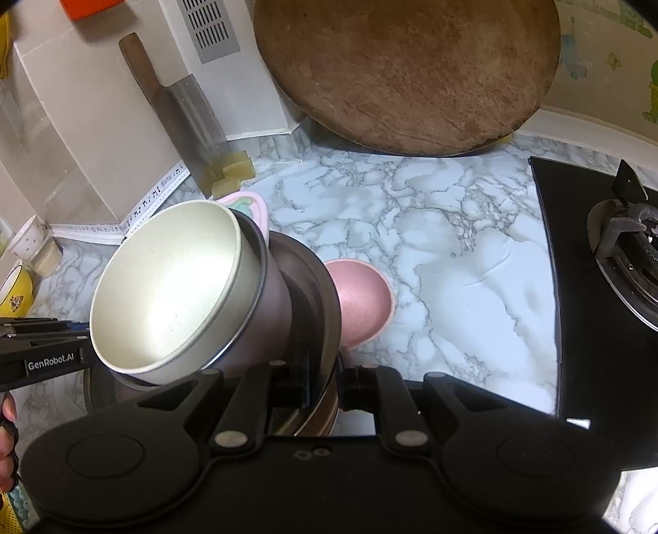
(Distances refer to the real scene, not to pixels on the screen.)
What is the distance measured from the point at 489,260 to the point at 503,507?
0.901 ft

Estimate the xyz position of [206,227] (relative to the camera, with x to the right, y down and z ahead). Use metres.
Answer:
(-0.067, -0.029, 0.165)

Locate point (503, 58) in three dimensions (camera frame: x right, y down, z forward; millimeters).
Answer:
(209, -253, 235)

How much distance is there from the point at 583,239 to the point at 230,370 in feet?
1.173

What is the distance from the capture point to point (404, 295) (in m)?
0.266

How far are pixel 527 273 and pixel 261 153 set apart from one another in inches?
16.70

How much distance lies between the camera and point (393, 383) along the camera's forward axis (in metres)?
0.086

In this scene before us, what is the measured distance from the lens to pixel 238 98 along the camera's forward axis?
404mm

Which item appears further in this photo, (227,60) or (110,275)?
(227,60)

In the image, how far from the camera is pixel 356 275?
0.227 meters

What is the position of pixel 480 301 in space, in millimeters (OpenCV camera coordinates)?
(139, 21, 242)

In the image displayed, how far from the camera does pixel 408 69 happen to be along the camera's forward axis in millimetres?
296

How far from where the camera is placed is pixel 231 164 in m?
0.461

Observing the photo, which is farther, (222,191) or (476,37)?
(222,191)

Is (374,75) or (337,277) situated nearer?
(337,277)

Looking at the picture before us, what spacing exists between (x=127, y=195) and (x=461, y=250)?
419mm

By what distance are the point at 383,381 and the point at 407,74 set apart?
1.187 feet

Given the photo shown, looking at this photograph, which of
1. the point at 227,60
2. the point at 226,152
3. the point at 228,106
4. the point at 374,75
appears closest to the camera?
the point at 374,75

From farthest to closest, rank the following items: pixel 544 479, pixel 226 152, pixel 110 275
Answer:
1. pixel 226 152
2. pixel 110 275
3. pixel 544 479

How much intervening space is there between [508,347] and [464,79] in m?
0.304

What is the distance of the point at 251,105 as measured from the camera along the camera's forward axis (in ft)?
1.348

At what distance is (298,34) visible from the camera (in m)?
0.288

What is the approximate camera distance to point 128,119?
0.312m
